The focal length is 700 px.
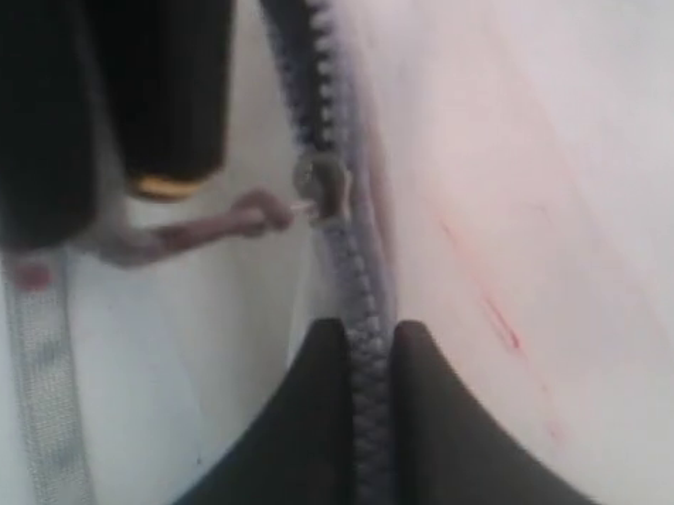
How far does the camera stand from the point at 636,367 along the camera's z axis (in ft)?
0.906

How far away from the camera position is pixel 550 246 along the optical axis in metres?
0.277

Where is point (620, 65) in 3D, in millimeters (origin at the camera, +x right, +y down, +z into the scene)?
(119, -79, 289)

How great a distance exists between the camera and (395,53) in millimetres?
275

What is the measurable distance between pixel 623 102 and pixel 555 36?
40 millimetres

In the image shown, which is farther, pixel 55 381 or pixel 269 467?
pixel 55 381

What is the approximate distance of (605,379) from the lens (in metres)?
0.274

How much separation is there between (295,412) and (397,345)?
2.3 cm

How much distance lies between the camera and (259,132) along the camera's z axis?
10.35 inches

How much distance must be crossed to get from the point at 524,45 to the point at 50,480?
24.2cm

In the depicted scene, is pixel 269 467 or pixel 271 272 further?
pixel 271 272

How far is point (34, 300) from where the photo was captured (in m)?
0.257

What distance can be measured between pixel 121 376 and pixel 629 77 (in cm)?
23.5

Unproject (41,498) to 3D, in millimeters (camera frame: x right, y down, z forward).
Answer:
(-100, 83, 247)

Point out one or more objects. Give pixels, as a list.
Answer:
- slider (320, 190)

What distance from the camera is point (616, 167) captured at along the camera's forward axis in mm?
284

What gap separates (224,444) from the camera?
0.258m
